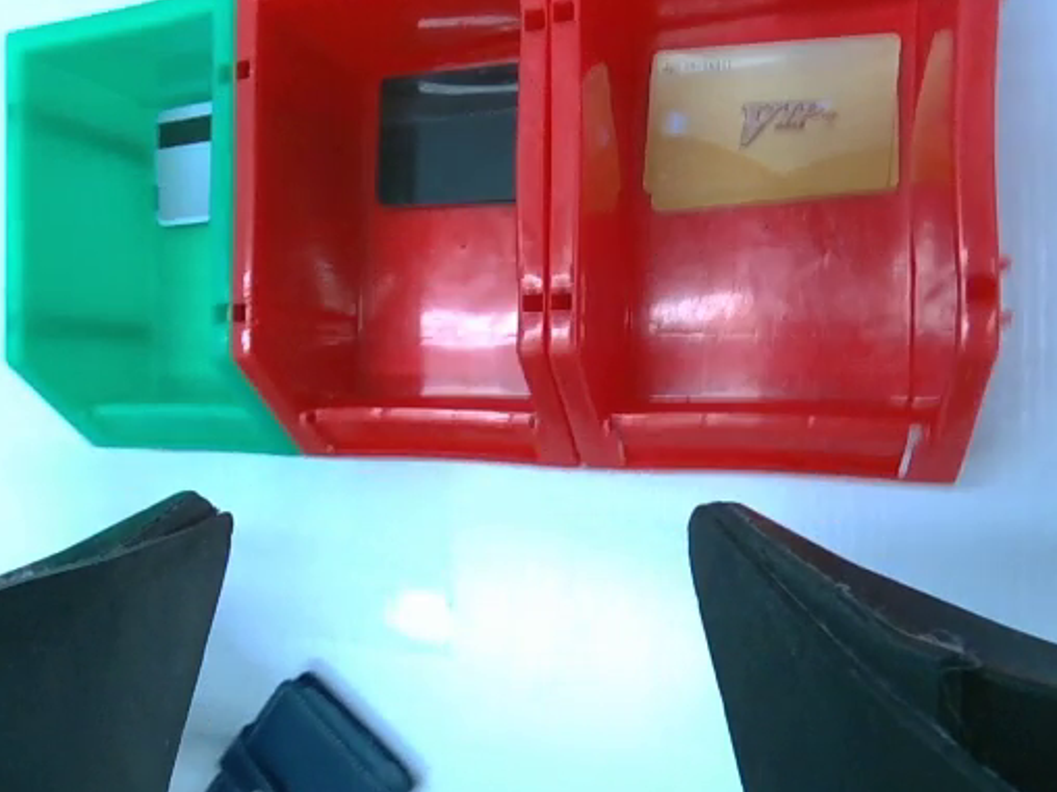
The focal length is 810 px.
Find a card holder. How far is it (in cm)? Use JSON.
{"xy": [304, 788], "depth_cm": 35.6}
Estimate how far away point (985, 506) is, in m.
0.277
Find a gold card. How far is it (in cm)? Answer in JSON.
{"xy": [777, 119], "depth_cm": 29.8}
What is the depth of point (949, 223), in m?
0.226
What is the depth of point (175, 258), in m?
0.390
